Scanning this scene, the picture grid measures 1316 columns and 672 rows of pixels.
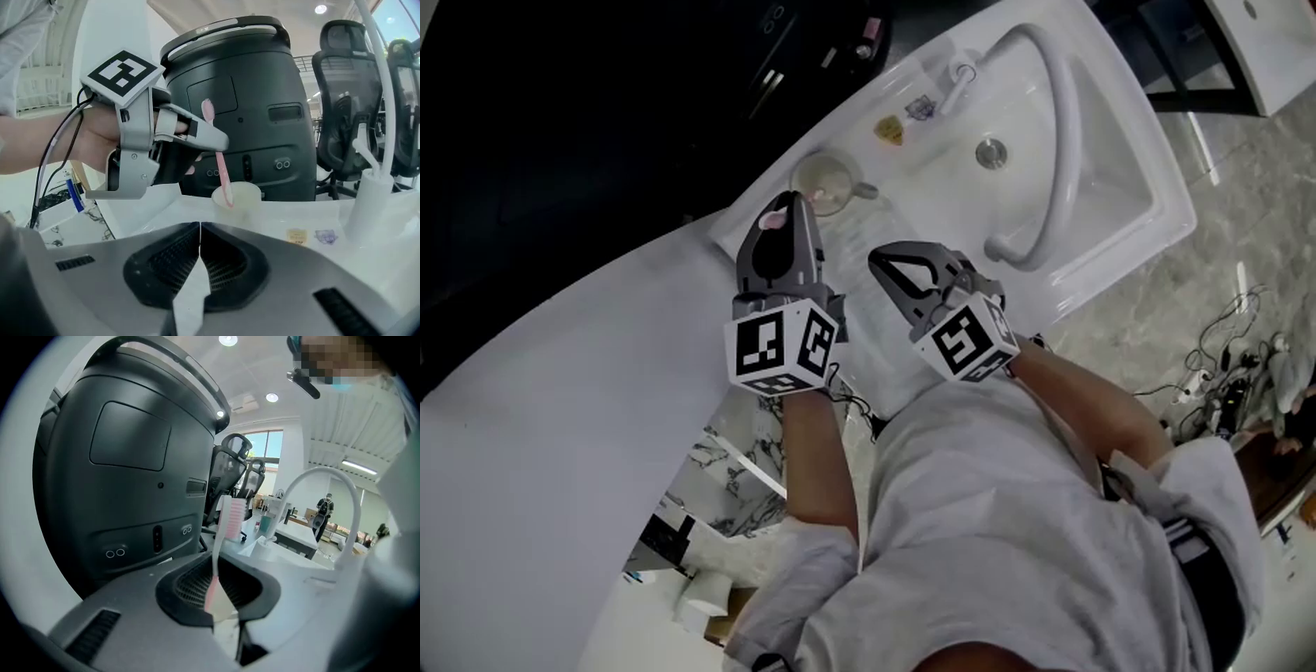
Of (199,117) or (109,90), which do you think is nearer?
(109,90)

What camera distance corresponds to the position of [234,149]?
1.260 ft

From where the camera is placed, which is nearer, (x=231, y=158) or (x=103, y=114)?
(x=103, y=114)

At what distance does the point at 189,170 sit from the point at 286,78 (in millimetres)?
413

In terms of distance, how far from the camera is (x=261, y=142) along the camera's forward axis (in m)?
0.358

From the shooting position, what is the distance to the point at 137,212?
313 mm

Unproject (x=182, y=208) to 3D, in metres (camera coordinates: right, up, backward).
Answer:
(-0.083, -0.123, -0.341)

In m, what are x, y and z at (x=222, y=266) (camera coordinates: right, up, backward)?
(0.008, -0.059, -0.061)

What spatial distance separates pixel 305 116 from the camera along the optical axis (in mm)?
318

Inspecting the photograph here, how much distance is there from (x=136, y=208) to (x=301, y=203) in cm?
42.7

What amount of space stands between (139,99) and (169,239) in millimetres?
129

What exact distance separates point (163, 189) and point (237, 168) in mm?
259

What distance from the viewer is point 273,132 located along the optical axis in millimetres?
343

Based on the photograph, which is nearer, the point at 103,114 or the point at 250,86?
the point at 103,114

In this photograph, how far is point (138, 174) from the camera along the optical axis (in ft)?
0.381

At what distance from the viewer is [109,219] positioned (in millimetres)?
314

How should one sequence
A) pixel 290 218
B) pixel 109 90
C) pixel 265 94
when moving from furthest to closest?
pixel 265 94 → pixel 290 218 → pixel 109 90

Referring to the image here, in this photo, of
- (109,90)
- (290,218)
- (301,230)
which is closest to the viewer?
(109,90)

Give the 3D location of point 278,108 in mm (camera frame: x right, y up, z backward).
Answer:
(213, 179, -322)

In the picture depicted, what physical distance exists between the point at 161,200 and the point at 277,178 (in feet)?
1.293

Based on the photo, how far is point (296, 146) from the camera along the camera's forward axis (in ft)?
1.126

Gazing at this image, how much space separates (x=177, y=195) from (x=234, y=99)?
37.9 cm

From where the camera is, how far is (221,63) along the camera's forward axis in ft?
1.016
